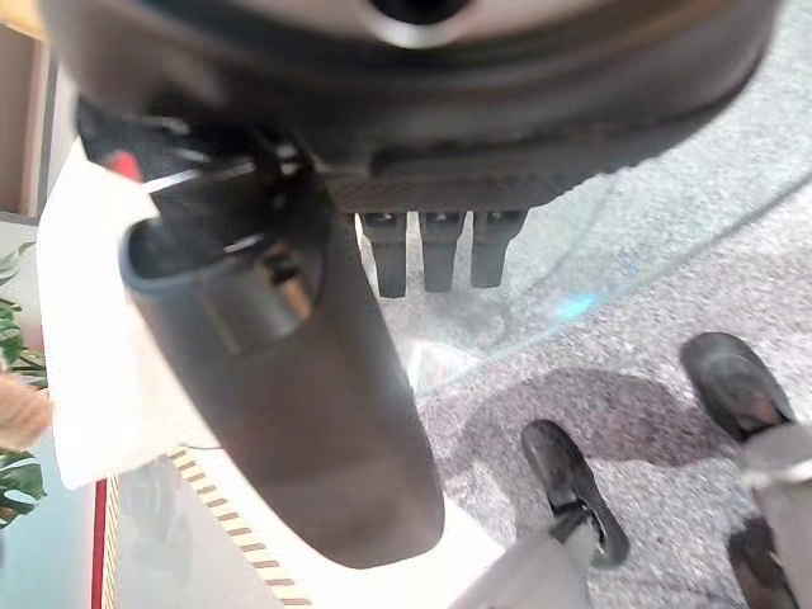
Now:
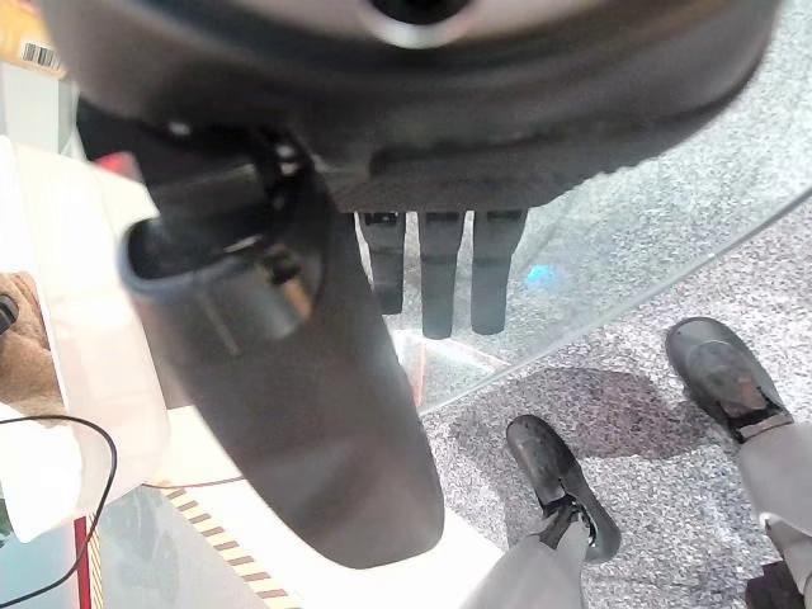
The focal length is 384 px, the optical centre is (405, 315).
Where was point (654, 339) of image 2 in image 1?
[672, 351]
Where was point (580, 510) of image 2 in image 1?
[590, 515]
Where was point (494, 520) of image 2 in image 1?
[503, 522]
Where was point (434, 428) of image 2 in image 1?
[450, 427]
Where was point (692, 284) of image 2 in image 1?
[711, 299]
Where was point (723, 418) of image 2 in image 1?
[737, 431]
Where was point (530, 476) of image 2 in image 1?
[543, 479]
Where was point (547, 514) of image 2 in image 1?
[557, 515]
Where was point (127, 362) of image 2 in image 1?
hidden
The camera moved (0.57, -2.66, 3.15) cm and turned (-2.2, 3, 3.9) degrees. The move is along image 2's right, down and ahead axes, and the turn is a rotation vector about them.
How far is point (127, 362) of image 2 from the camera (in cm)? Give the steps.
In image 1: hidden, so can't triangulate
Depth: about 33.8 cm
